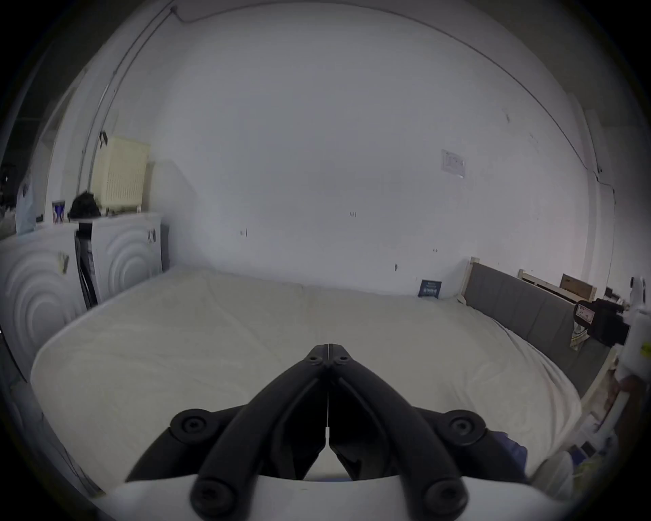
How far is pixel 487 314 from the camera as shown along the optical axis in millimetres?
883

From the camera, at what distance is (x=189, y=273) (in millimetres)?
945

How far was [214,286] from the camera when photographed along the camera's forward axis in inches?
34.05

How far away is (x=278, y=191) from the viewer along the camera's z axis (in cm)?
107.6

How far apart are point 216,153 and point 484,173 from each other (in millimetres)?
1944

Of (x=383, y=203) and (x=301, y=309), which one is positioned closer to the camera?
(x=301, y=309)

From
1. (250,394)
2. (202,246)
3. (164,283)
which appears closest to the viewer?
(250,394)

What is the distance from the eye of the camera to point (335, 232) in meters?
1.141

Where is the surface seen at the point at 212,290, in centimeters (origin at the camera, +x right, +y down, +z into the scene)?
(-54.2, 14.2, 81.7)

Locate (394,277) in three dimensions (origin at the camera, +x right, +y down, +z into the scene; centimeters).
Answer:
(45.0, 11.0, 121.7)

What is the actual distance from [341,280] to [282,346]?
2.313ft

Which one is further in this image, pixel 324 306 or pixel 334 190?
pixel 334 190

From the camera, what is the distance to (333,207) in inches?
43.67

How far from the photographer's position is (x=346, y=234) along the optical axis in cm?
114.5

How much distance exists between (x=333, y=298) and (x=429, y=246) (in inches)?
29.09

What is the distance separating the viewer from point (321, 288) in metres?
1.118

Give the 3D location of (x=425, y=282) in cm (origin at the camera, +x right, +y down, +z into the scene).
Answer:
(69.7, 14.6, 123.4)

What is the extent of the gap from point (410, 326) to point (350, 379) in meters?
0.850

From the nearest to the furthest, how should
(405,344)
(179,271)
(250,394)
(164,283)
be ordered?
(250,394)
(405,344)
(164,283)
(179,271)

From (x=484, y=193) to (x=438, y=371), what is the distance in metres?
1.365

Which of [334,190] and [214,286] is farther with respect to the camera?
[334,190]

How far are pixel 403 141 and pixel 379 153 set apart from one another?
7.83 inches

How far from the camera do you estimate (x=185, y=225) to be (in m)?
1.093
